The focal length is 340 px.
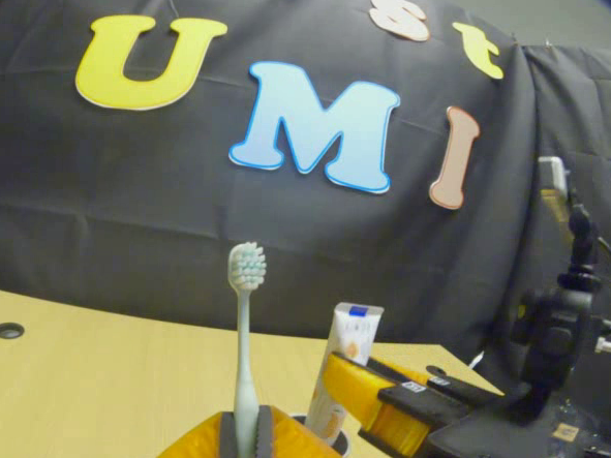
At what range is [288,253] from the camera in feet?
2.662

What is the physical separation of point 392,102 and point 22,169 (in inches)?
40.42

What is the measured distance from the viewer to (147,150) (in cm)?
70.2

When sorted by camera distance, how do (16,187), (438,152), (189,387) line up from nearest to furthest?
(189,387), (16,187), (438,152)

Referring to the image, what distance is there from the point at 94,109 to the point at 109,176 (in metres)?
0.216

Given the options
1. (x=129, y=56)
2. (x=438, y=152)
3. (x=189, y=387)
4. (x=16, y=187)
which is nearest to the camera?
(x=189, y=387)

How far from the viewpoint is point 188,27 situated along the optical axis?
73.0 centimetres

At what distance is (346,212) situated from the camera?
84.7 cm

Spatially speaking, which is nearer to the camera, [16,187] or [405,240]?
[16,187]

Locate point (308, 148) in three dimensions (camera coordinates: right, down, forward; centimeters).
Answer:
(1.3, -23.4, 81.7)

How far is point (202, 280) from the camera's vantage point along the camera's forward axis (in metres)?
0.757

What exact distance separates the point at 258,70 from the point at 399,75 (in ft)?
1.394

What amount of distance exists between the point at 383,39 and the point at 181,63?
61.5cm

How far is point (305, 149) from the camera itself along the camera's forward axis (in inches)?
32.10

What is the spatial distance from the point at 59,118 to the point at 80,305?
562 millimetres

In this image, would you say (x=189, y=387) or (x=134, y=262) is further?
(x=134, y=262)

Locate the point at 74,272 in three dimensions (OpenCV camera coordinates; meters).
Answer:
(-0.560, 0.108, 0.649)

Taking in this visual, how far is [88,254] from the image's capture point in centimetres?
66.1

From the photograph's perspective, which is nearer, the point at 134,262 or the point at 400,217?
the point at 134,262

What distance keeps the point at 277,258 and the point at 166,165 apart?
0.376 meters

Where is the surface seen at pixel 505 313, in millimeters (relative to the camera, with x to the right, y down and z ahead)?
(745, 312, 999)

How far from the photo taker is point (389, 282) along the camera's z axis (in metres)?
0.892

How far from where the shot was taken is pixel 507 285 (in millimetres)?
1046
